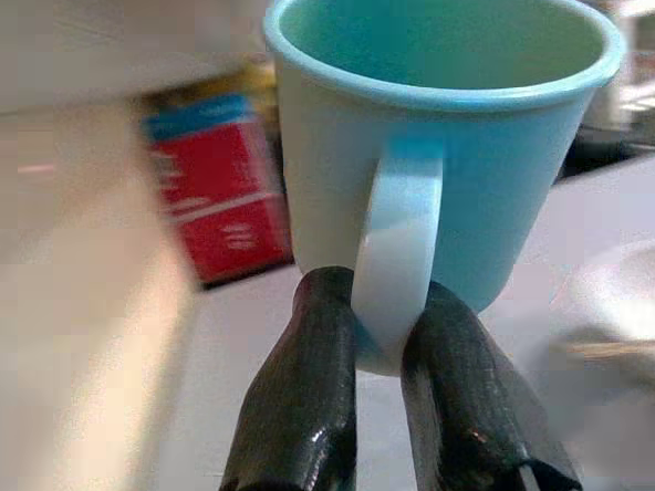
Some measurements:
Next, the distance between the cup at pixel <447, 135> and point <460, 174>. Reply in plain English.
The direct distance between the cup at pixel <447, 135> and point <460, 174> works out to 0.010 m.
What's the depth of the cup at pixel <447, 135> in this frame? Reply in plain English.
The camera's distance to the cup at pixel <447, 135> comes out to 0.082 m.
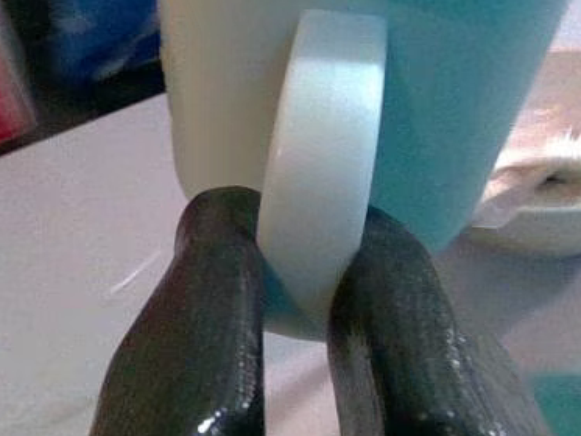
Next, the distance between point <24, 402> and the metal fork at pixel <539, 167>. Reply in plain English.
The direct distance between point <24, 402> and the metal fork at pixel <539, 167> works out to 0.284 m.
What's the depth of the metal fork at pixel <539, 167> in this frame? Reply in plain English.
The camera's distance to the metal fork at pixel <539, 167> comes out to 0.323 m.
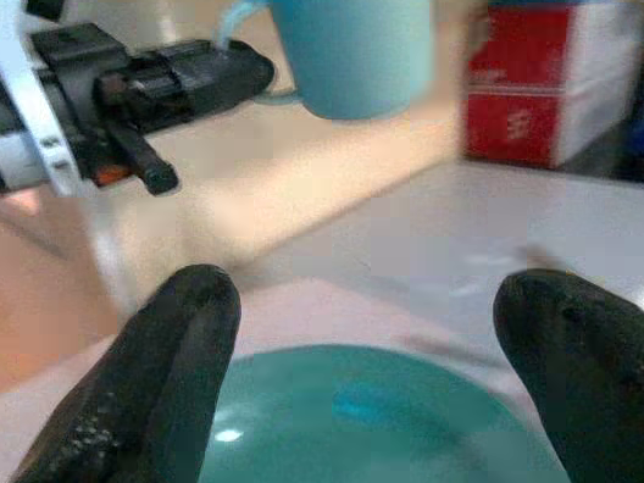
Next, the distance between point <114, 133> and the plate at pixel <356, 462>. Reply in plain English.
The direct distance between point <114, 133> and the plate at pixel <356, 462> works out to 0.188 m.
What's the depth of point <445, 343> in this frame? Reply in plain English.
The camera's distance to point <445, 343> comes out to 0.344 m.
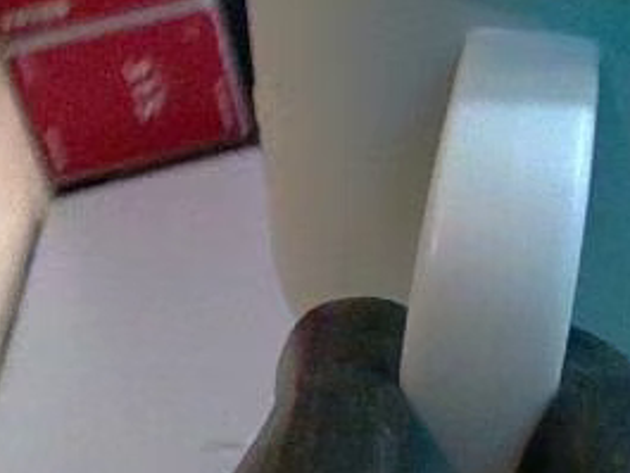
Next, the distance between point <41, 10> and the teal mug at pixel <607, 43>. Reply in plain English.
The direct distance between point <41, 10> and the teal mug at pixel <607, 43> works out to 0.624 m.
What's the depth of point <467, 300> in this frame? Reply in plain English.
The camera's distance to point <467, 300> comes out to 0.074 m.
